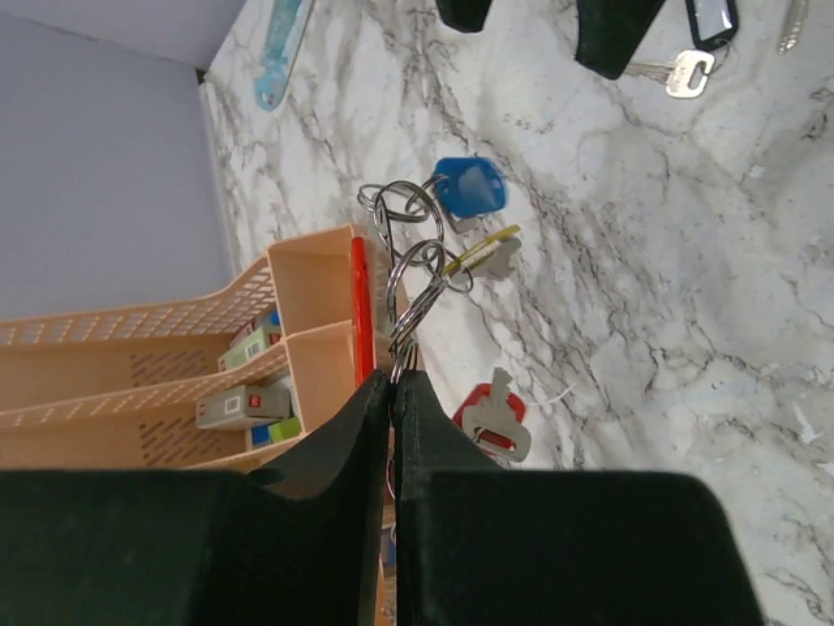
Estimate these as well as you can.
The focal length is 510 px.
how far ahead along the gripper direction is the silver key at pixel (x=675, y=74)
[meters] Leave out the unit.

0.203

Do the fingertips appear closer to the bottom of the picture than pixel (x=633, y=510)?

nope

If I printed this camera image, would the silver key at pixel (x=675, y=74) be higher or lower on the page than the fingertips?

higher

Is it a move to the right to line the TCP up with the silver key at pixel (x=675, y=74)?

yep

